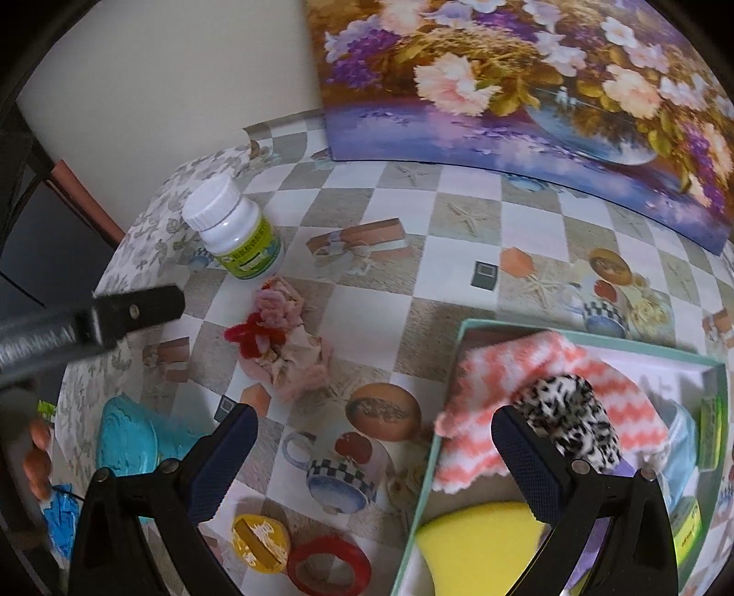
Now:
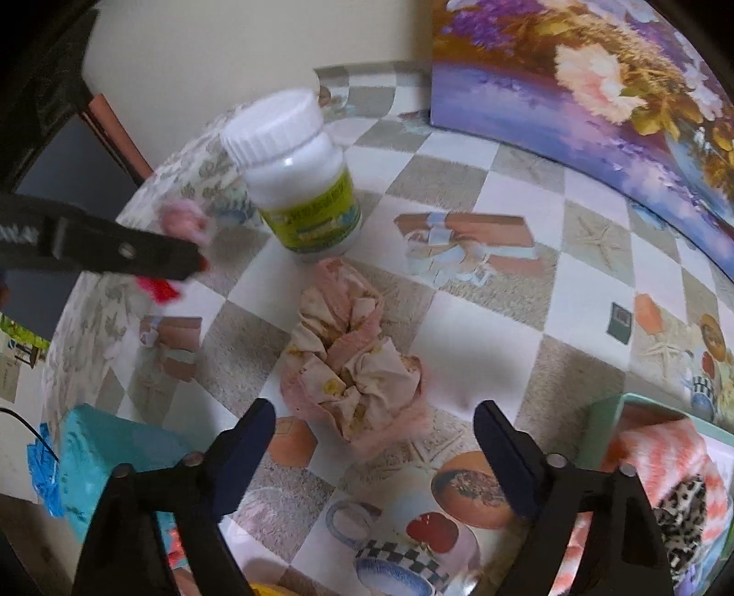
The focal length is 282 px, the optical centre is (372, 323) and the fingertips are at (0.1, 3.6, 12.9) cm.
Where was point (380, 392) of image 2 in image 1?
[294, 358]
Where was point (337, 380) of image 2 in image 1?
[272, 352]
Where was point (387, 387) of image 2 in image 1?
[298, 355]
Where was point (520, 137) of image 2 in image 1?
[402, 152]
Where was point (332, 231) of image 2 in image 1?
[262, 260]
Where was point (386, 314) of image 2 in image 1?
[304, 307]
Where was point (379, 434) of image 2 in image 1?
[296, 384]
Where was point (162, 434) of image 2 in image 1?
[171, 419]
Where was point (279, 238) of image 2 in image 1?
[231, 272]
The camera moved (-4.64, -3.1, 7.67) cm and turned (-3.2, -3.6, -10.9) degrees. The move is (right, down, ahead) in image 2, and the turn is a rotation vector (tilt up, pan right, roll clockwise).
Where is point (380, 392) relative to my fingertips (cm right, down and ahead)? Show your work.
Same point in image 1: (294, 358)
Lens distortion: small
Corrected for the turn = (294, 358) rotated by (3.2, 3.6, 10.9) degrees = (309, 328)
Shift in x = 309 - 380 = -71 px
Pixels from centre = 309 - 372 = -63 px
Depth = (focal length * move right - pixels from centre * move ahead) / shift = (282 * (-4.64) - (-63) * 7.67) / (-71) = (-1308.48 - (-483.21)) / (-71) = -825.27 / (-71) = 11.6 cm
Right of the camera = (x - centre x) * depth / focal length = (380 - 372) * 11.6 / 282 = 0.3 cm
Down from the camera = (y - centre y) * depth / focal length = (392 - 323) * 11.6 / 282 = 2.8 cm
Offset = (right, down, depth) - fingertips = (0.3, 2.8, 11.6) - (0.1, 3.6, 12.9) = (0.2, -0.8, -1.3) cm
Is that point where the fingertips would close? maybe
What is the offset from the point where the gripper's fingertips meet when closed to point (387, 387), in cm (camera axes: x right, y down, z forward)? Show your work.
Same point in image 1: (298, 355)
Lens distortion: small
Corrected for the turn = (298, 355) rotated by (3.2, 3.6, 10.9) degrees = (314, 326)
Shift in x = 314 - 387 = -73 px
Pixels from centre = 314 - 372 = -58 px
Depth = (focal length * move right - pixels from centre * move ahead) / shift = (282 * (-4.64) - (-58) * 7.67) / (-73) = (-1308.48 - (-444.86)) / (-73) = -863.62 / (-73) = 11.8 cm
Right of the camera = (x - centre x) * depth / focal length = (387 - 372) * 11.8 / 282 = 0.6 cm
Down from the camera = (y - centre y) * depth / focal length = (387 - 323) * 11.8 / 282 = 2.7 cm
Offset = (right, down, depth) - fingertips = (0.6, 2.7, 11.8) - (0.1, 3.6, 12.9) = (0.5, -0.9, -1.1) cm
Is that point where the fingertips would close? maybe
